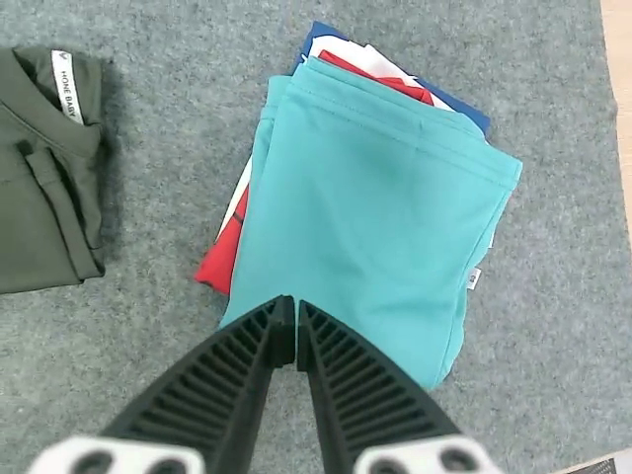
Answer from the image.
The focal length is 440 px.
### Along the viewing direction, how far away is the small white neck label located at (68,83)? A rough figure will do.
About 0.27 m.

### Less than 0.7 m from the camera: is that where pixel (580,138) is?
Yes.

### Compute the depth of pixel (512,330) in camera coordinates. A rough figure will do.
About 0.36 m.

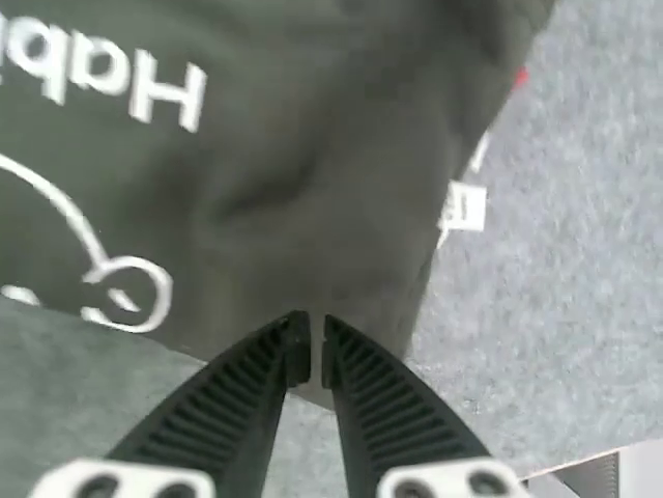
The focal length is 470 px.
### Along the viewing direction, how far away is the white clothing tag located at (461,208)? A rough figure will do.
About 0.24 m.

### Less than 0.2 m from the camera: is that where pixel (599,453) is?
No.

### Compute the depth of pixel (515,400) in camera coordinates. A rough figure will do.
About 0.28 m.

